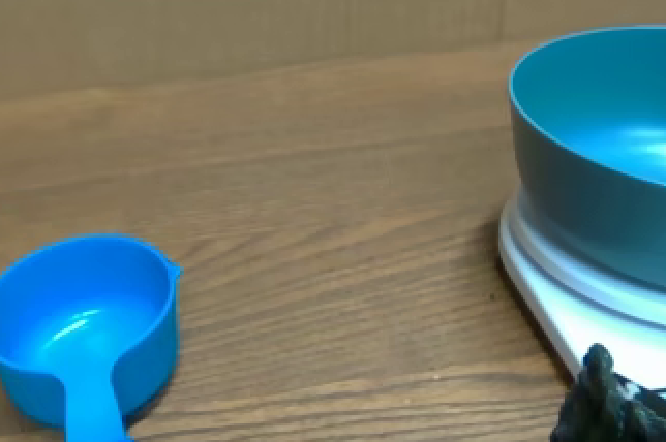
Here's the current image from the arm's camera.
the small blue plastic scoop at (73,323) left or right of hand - Left
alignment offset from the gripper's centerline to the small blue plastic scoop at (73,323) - Left by 88 mm, down by 145 mm
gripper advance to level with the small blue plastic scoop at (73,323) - 190 mm
